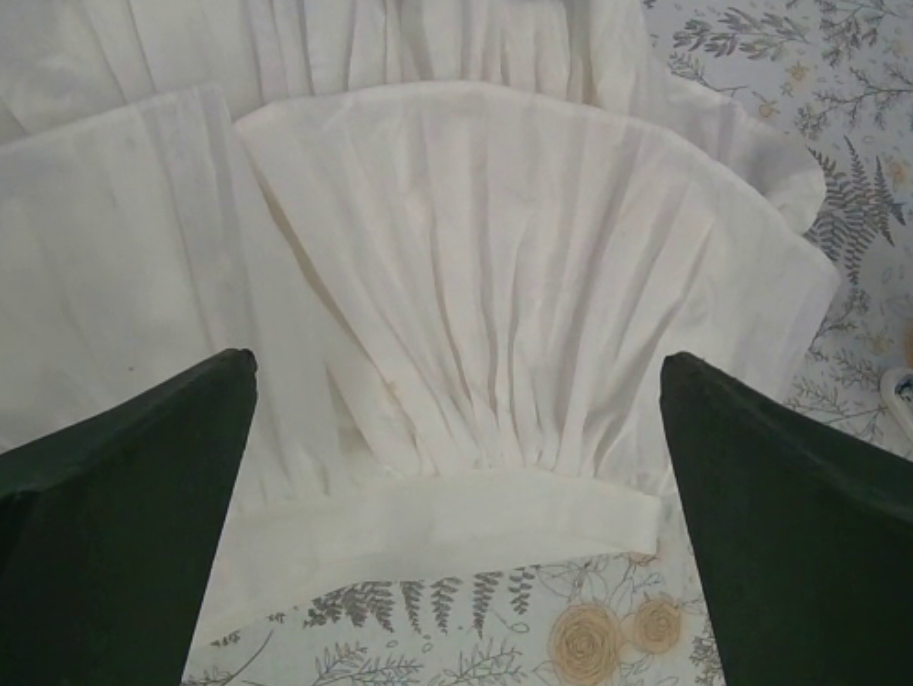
What is the Euclidean distance from the gripper fingertips to the big white pleated cloth at (461, 219)? Report lengths in meters. Leave out the unit.
0.188
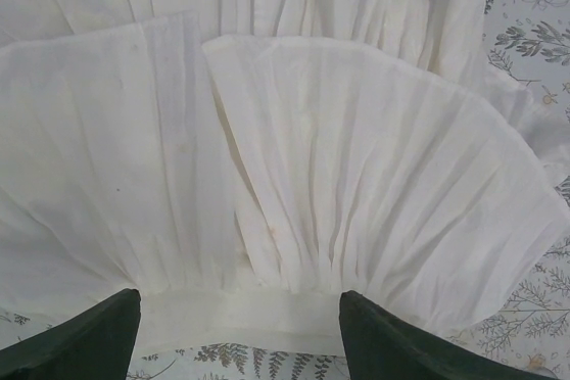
What is the Euclidean distance from the gripper fingertips to the big white pleated cloth at (243, 180)? Report lengths in meters. Leave out the unit.
0.128
